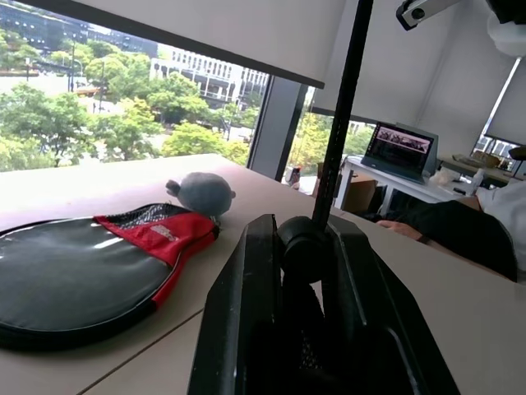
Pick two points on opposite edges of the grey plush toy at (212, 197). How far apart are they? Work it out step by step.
Physical size ≈ 8.3 cm
Edges: (181, 181), (230, 206)
Size in the image = sqrt((230 - 181)^2 + (206 - 181)^2) = 55 px
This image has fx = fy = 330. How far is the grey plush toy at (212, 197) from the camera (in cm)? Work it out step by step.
Distance from the camera = focal length * physical size / size in the image = 330 * 8.3 / 55 = 49.8 cm
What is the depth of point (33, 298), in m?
0.266
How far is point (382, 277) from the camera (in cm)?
6.8
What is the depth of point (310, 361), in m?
0.071
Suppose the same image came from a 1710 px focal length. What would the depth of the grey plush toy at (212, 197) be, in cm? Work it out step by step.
Distance from the camera = focal length * physical size / size in the image = 1710 * 8.3 / 55 = 258.1 cm
